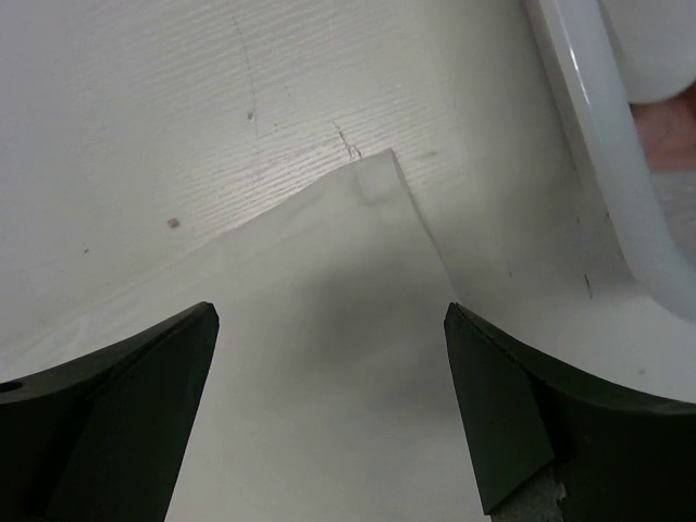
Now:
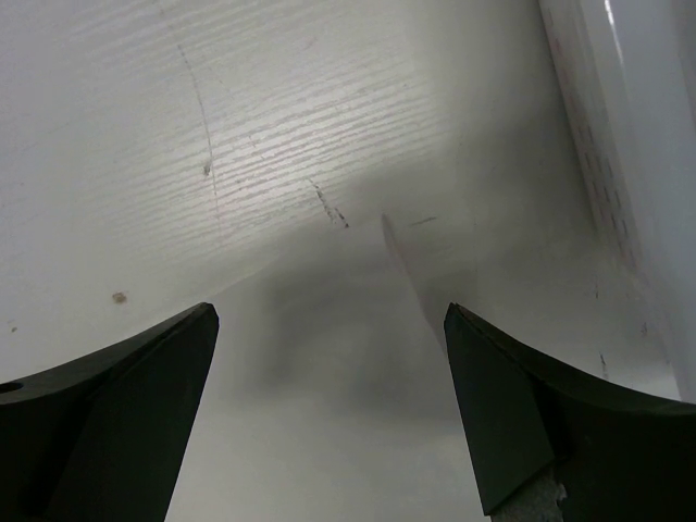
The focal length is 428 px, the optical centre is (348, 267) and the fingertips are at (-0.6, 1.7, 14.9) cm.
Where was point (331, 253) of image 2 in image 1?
[350, 183]
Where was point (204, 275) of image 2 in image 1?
[245, 204]
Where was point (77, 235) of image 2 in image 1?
[143, 169]
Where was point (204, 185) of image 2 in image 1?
[248, 128]
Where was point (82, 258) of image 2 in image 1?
[145, 189]
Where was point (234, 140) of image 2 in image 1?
[274, 92]
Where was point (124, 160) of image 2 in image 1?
[183, 106]
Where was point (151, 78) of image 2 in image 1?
[210, 43]
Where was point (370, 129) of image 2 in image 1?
[382, 82]
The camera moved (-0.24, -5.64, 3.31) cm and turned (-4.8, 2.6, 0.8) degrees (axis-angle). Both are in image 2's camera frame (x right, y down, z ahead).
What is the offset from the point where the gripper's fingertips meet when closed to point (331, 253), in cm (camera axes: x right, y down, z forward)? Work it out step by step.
In image 1: (350, 183)
Lens distortion: small
With the camera's turn undone = (350, 183) rotated by (4.8, -2.6, -0.8) degrees = (329, 145)
Shift in y = 145 - 253 = -108 px
Pixels from centre = 145 - 267 = -122 px
Depth = (focal length * move down - pixels from centre * move ahead) / shift = (428 * (-5.64) - (-122) * 3.31) / (-108) = (-2413.92 - (-403.82)) / (-108) = -2010.1 / (-108) = 18.6 cm
Right of the camera = (x - centre x) * depth / focal length = (331 - 348) * 18.6 / 428 = -0.7 cm
Down from the camera = (y - centre y) * depth / focal length = (253 - 267) * 18.6 / 428 = -0.6 cm
Offset = (right, down, depth) - fingertips = (-0.7, -0.6, 18.6) - (-0.6, 1.7, 14.9) = (-0.1, -2.3, 3.7) cm
Would the fingertips close on that exact spot? no
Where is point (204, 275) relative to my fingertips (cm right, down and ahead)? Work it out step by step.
In image 1: (245, 204)
Lens distortion: small
With the camera's turn undone = (245, 204) rotated by (4.8, -2.6, -0.8) degrees = (221, 167)
Shift in y = 167 - 275 = -108 px
Pixels from centre = 167 - 267 = -100 px
Depth = (focal length * move down - pixels from centre * move ahead) / shift = (428 * (-5.64) - (-100) * 3.31) / (-108) = (-2413.92 - (-331)) / (-108) = -2082.92 / (-108) = 19.3 cm
Right of the camera = (x - centre x) * depth / focal length = (204 - 348) * 19.3 / 428 = -6.5 cm
Down from the camera = (y - centre y) * depth / focal length = (275 - 267) * 19.3 / 428 = 0.4 cm
Offset = (right, down, depth) - fingertips = (-6.5, 0.4, 19.3) - (-0.6, 1.7, 14.9) = (-5.9, -1.3, 4.4) cm
Would the fingertips close on that exact spot? no
